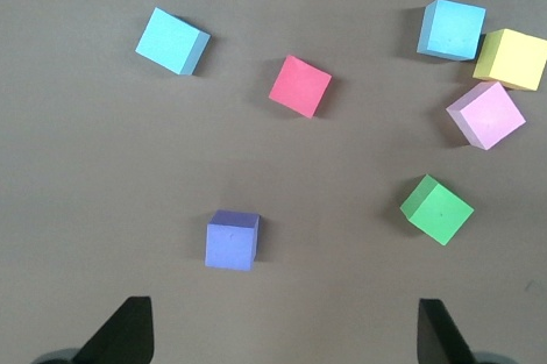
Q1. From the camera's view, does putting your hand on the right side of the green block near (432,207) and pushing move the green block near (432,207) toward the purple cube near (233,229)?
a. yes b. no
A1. a

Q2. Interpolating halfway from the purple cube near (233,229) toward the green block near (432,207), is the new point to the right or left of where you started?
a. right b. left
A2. a

